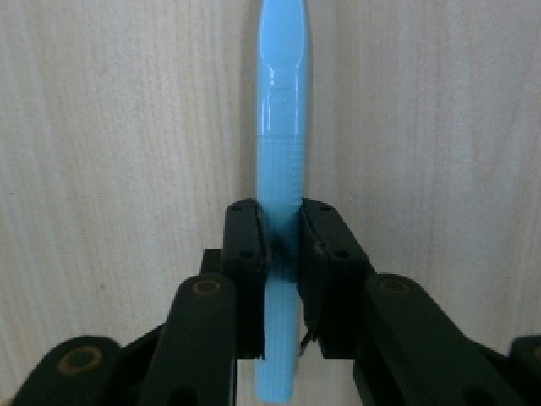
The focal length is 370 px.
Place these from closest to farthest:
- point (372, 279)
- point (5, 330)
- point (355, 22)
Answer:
1. point (372, 279)
2. point (355, 22)
3. point (5, 330)

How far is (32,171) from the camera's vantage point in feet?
0.35

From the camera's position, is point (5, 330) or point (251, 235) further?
point (5, 330)

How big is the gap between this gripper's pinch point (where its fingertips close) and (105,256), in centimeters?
5.6

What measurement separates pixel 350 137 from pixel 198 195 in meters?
0.05

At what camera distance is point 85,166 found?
0.347 feet

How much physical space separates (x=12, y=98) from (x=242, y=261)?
8.4 cm

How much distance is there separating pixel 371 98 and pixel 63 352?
0.09 meters

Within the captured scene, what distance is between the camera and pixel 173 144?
0.344ft

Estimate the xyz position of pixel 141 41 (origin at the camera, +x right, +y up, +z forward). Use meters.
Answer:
(-0.035, 0.044, 0.097)

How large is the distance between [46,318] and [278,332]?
81mm

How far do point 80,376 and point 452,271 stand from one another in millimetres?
109

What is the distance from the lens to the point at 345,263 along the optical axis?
0.07 m

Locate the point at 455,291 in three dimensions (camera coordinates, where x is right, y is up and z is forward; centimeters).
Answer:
(5.9, -2.9, 12.1)

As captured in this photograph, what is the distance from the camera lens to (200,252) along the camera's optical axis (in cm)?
11.5

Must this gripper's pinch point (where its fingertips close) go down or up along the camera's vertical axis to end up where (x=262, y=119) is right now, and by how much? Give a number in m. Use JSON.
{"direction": "up", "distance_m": 0.027}

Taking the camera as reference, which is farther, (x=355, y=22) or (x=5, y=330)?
(x=5, y=330)

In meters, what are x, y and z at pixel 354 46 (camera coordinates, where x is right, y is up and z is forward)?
(0.022, 0.042, 0.099)

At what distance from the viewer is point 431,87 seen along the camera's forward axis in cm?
10.3

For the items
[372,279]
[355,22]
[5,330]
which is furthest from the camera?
[5,330]

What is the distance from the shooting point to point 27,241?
0.11 metres

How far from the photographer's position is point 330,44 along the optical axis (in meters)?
0.10

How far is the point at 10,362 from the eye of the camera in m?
0.12

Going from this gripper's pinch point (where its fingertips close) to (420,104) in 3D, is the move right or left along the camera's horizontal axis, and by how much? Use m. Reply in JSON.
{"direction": "right", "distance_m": 0.039}

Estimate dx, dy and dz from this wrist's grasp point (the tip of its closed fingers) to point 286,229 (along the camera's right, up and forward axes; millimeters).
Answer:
(1, 1, -24)

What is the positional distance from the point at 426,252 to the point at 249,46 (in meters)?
0.08

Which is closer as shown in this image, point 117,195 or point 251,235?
point 251,235
